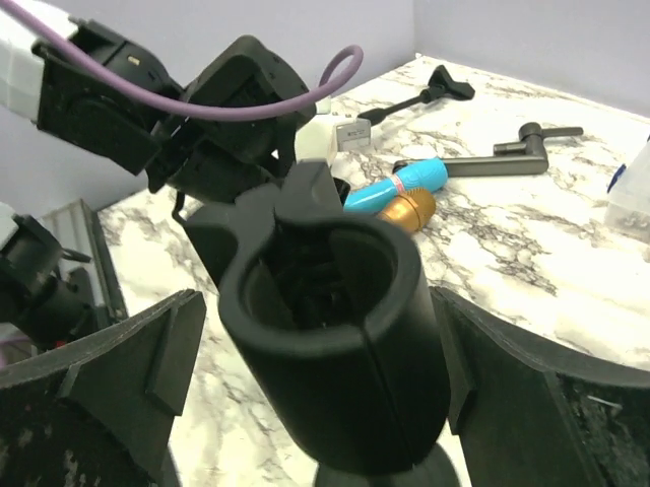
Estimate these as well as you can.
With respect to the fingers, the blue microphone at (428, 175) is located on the right.
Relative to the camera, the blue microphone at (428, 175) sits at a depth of 495 millimetres.
